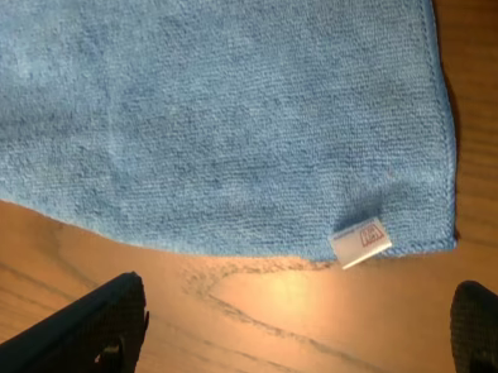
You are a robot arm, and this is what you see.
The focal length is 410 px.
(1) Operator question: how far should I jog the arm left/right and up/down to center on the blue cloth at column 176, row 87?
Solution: left by 5.5 cm, up by 2.4 cm
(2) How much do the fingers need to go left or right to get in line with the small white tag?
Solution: right by 2.7 cm
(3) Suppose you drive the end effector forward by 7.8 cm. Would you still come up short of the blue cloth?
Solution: yes
